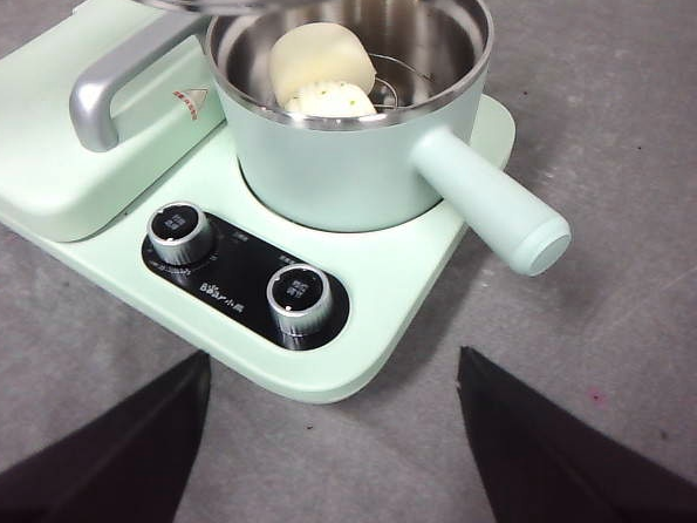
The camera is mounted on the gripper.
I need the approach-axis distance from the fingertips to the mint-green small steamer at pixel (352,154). 0.156m ahead.
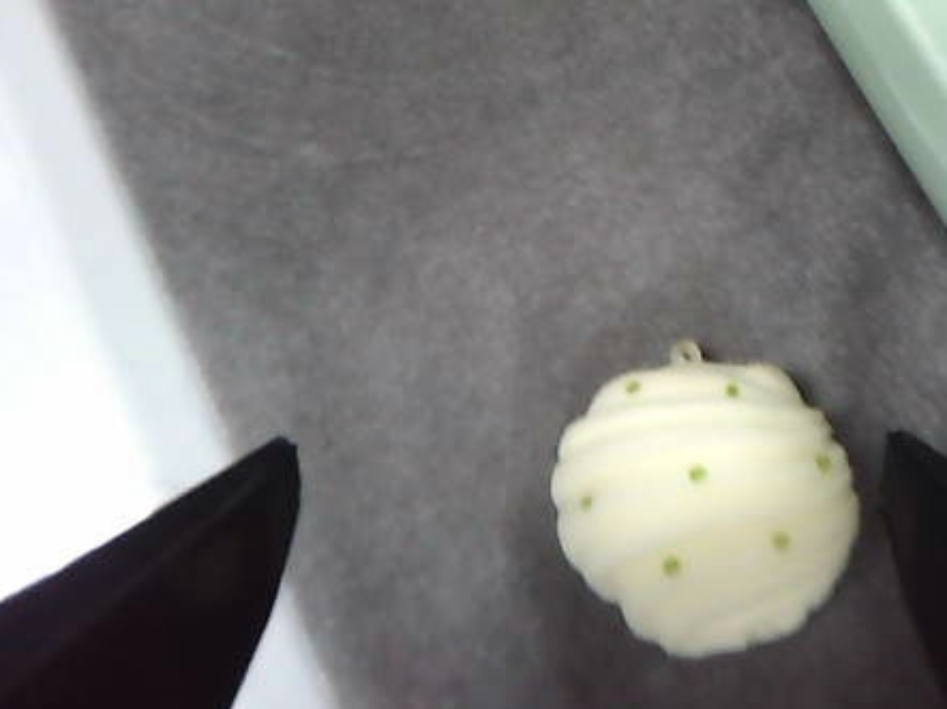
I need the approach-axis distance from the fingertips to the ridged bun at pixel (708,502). 0.036m ahead.
